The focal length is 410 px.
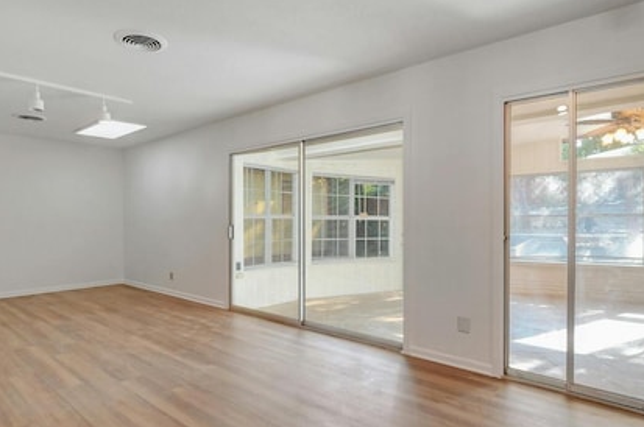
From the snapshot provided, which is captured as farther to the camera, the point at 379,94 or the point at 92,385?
the point at 379,94

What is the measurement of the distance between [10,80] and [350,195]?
370cm

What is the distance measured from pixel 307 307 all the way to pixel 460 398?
2.23 metres

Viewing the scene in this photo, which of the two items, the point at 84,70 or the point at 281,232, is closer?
the point at 84,70

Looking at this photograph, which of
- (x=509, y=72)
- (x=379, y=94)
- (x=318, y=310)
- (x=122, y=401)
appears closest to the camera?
(x=122, y=401)

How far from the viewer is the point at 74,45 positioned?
3.06 meters

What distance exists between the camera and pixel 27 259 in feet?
20.7

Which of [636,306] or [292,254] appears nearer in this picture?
[636,306]

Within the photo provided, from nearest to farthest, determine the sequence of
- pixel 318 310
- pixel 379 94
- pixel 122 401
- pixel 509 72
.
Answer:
pixel 122 401
pixel 509 72
pixel 379 94
pixel 318 310

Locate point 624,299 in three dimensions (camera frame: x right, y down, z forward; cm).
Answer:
(206, 60, 304)

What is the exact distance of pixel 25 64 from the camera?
3379mm

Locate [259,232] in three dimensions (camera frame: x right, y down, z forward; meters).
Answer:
(-0.88, 0.27, 5.62)

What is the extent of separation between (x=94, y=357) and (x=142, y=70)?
2.64 m

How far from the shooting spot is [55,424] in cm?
232

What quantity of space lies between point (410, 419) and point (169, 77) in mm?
3502

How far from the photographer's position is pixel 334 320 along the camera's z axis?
15.2ft

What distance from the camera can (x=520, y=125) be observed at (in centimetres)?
339

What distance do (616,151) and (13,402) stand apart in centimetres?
446

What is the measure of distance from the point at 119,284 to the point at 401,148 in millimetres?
6032

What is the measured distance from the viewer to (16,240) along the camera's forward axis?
6189mm

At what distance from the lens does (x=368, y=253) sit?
15.8 ft

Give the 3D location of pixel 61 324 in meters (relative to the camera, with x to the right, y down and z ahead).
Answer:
(-3.06, 1.31, 4.52)

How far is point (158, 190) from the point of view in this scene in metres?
6.77
